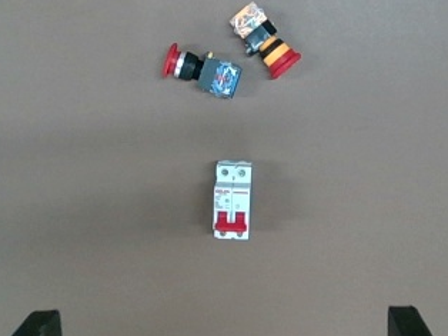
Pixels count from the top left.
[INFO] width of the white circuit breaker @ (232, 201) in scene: 4 cm
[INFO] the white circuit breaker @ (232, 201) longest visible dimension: 8 cm
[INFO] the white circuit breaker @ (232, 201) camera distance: 54 cm
